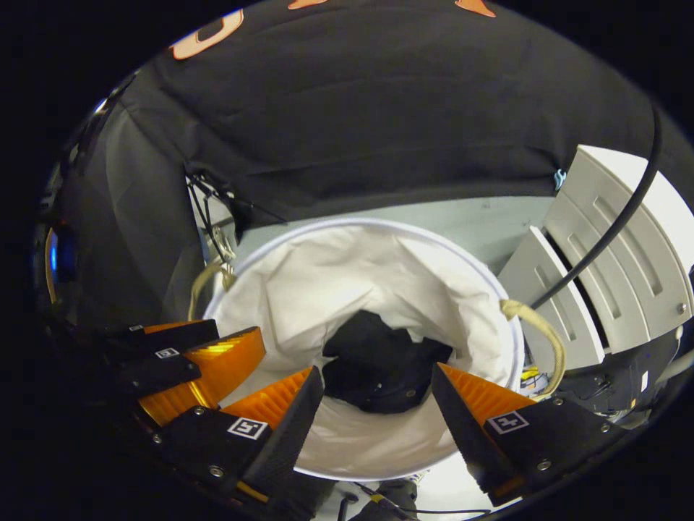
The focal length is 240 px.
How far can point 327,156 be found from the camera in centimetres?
79.4

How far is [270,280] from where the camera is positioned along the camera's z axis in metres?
0.38

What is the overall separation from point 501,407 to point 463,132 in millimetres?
951

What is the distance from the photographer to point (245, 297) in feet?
1.15

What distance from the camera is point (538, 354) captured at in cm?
45.0

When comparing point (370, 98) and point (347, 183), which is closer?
point (370, 98)

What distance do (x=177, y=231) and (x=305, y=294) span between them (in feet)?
2.62

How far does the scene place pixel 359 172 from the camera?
88.8 cm

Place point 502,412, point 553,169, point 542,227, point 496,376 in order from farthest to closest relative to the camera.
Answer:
1. point 553,169
2. point 542,227
3. point 496,376
4. point 502,412

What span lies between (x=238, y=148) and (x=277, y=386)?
2.766ft

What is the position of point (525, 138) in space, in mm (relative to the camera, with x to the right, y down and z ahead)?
(732, -603, 625)

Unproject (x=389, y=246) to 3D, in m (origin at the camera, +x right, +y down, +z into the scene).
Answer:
(0.067, -0.026, 0.362)

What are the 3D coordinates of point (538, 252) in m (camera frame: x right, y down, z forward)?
(0.467, -0.025, 0.425)

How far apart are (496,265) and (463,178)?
0.47 meters

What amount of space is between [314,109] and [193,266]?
2.995ft

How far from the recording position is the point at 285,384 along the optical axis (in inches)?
4.65

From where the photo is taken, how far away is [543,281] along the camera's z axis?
0.42 meters

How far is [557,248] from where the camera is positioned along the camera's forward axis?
15.11 inches

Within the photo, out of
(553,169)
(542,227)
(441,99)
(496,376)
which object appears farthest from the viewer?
(553,169)

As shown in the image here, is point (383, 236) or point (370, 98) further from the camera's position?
point (370, 98)

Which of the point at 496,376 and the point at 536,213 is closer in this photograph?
the point at 496,376

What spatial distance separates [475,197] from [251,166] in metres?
0.99

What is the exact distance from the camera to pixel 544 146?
0.63 m
